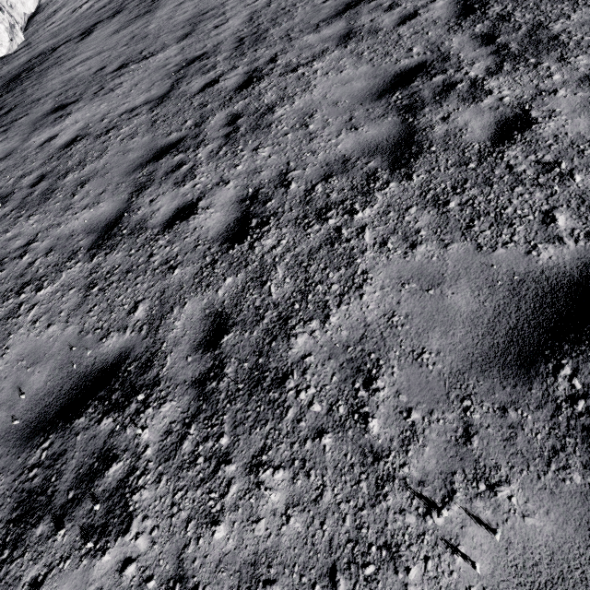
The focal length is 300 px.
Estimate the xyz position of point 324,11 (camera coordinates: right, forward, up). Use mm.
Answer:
(711, 7000, 6727)

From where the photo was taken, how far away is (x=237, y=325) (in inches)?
109

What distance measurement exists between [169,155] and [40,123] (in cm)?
587

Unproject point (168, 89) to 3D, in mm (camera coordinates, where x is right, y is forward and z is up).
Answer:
(-2909, 6770, 4707)

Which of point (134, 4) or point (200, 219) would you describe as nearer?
point (200, 219)

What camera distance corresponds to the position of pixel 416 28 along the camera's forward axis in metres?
5.30

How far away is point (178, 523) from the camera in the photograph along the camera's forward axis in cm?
203

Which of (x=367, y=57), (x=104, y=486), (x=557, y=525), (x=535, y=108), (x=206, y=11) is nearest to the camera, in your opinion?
(x=557, y=525)

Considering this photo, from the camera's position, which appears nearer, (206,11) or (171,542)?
(171,542)

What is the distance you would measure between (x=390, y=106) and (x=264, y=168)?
6.48 feet

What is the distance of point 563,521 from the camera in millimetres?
1580

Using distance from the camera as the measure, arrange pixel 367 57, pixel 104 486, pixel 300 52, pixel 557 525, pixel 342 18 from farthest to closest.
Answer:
1. pixel 342 18
2. pixel 300 52
3. pixel 367 57
4. pixel 104 486
5. pixel 557 525

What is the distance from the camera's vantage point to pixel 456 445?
1.87 m

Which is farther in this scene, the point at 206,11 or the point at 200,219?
the point at 206,11

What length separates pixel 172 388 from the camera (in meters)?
2.59

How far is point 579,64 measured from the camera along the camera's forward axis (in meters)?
3.62

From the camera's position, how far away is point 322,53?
226 inches

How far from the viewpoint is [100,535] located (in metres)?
2.11

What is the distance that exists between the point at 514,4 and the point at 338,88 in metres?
3.28

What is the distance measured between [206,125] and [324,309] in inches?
177

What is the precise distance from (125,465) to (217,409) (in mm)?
824

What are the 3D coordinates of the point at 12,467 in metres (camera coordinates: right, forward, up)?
(-2.46, 2.57, -1.51)

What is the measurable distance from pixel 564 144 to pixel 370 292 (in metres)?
2.58
